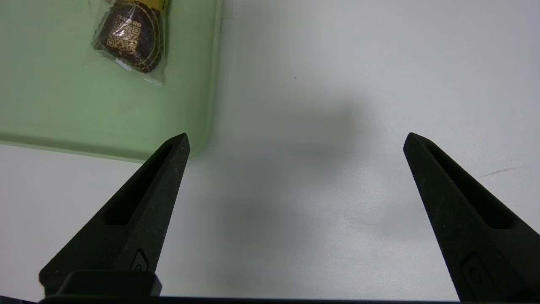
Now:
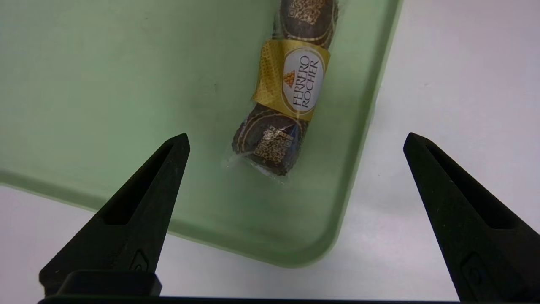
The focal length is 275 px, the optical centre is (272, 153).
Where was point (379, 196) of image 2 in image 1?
[248, 86]
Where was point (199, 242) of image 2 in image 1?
[94, 158]
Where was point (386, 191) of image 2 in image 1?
[254, 80]
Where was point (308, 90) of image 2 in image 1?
out of view
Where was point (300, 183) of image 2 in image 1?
[175, 85]
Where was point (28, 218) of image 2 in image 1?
out of view
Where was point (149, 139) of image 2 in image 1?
[38, 66]
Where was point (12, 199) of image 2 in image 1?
out of view
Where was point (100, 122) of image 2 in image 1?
out of view
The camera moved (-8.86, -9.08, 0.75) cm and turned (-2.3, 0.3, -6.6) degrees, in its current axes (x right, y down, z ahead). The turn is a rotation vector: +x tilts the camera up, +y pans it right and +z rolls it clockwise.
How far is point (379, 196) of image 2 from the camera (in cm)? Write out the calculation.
Same point in image 1: (248, 86)
Lens distortion: small
With the camera's turn undone = (248, 86) rotated by (2.3, -0.3, 6.6) degrees = (255, 72)
Shift in x = 255 − 379 = -124 px
Pixels from centre = 255 − 272 = -17 px
Depth = (focal length × move right − pixels from centre × move ahead) / shift = (275 × (-8.86) − (-17) × 0.75) / (-124) = (-2436.5 − (-12.75)) / (-124) = -2423.75 / (-124) = 19.5 cm
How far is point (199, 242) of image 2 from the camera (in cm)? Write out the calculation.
Same point in image 1: (94, 158)
Lens distortion: small
With the camera's turn undone = (94, 158) rotated by (2.3, -0.3, 6.6) degrees = (93, 126)
Shift in y = 126 − 242 = -116 px
Pixels from centre = 126 − 153 = -27 px
Depth = (focal length × move down − pixels from centre × move ahead) / shift = (275 × (-9.08) − (-27) × 0.75) / (-116) = (-2497 − (-20.25)) / (-116) = -2476.75 / (-116) = 21.4 cm
